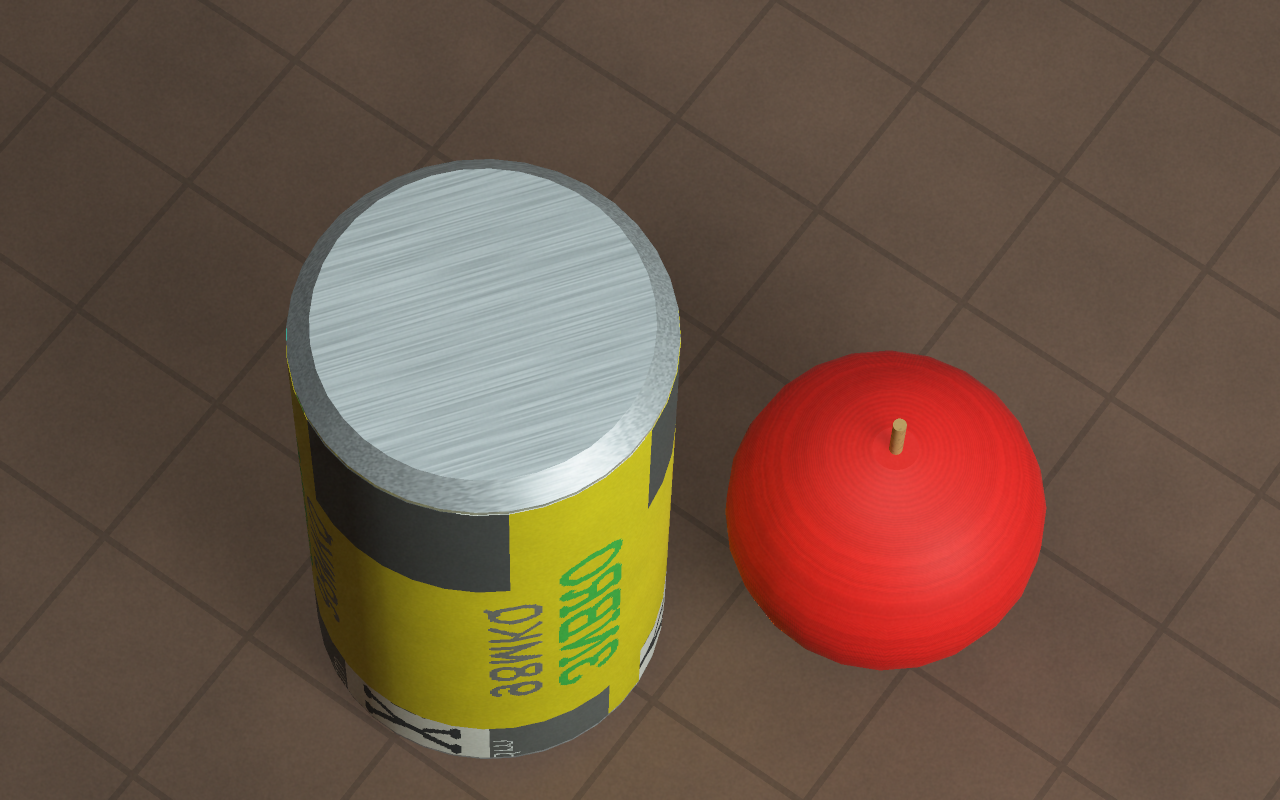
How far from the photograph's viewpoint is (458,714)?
80.8 centimetres

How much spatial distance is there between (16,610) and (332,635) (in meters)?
0.068

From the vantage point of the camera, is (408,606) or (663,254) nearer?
(408,606)

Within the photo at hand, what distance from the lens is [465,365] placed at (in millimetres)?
732

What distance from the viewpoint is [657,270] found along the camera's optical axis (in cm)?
74.2

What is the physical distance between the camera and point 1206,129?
0.893 m

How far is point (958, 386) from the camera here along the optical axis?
81.3cm

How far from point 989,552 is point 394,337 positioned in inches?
5.15

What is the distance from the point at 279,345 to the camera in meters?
0.868

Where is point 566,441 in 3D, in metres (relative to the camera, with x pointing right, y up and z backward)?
(-0.012, -0.007, -0.726)

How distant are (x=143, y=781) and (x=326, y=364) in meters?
0.131

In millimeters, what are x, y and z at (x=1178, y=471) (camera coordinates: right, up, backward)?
(105, -14, -860)

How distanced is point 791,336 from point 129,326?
0.428 feet

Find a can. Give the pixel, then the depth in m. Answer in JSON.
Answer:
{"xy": [486, 452], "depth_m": 0.725}

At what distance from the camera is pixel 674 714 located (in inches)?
32.94

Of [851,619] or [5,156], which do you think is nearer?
[851,619]

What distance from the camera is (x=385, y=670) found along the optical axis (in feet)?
2.633
